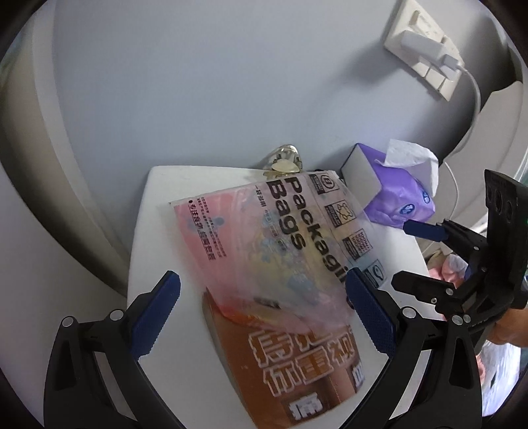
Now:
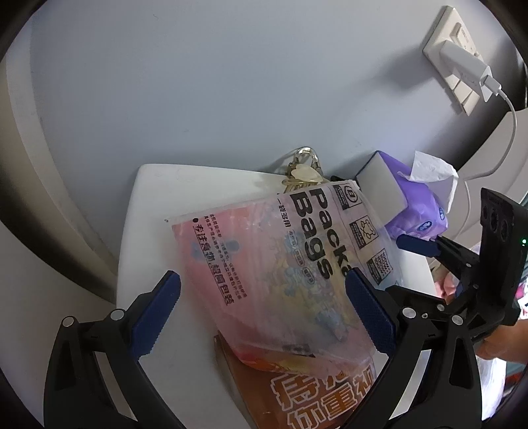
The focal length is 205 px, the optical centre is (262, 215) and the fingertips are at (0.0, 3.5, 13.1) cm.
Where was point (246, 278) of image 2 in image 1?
[229, 246]
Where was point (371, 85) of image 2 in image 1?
[339, 83]
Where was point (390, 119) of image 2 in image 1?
[363, 112]
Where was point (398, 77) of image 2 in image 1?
[363, 72]
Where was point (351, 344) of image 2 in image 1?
[324, 308]
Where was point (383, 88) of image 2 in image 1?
[351, 84]
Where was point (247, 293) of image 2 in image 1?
[229, 258]
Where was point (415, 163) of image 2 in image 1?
[389, 150]
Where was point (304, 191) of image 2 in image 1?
[279, 179]
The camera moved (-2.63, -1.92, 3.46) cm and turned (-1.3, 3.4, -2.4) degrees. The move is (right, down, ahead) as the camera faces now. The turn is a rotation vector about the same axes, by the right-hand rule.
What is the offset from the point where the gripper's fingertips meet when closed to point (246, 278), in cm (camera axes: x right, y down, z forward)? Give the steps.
Match in image 1: (229, 246)
Lens distortion: small
Corrected for the turn = (229, 246) rotated by (1.3, -3.4, 2.4) degrees = (215, 240)
Parallax in y = 240 − 278 = -38 px
Pixels from centre = 240 − 215 = 25 px
Depth = (focal length × move down − pixels from centre × move ahead) / parallax = (205 × (-1.92) − 25 × 3.46) / (-38) = (-393.6 − 86.5) / (-38) = -480.1 / (-38) = 12.6 cm
Right of the camera = (x − centre x) × depth / focal length = (246 − 262) × 12.6 / 205 = -1.0 cm
Down from the camera = (y − centre y) × depth / focal length = (278 − 215) × 12.6 / 205 = 3.9 cm
Offset = (right, down, depth) − fingertips = (-1.0, 3.9, 12.6) − (0.0, 3.5, 13.1) = (-1.0, 0.4, -0.5) cm
Is that point where the fingertips would close? yes
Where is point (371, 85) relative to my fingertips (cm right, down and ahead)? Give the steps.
Match in image 1: (339, 83)
Lens distortion: too large to triangulate
Estimated depth ≈ 14.3 cm
Right of the camera ≈ 10.3 cm
Down from the camera ≈ -12.2 cm
Offset = (right, down, depth) − fingertips = (10.3, -12.2, 14.3) − (0.0, 3.5, 13.1) = (10.3, -15.7, 1.2) cm
Is that point where the fingertips would close? no
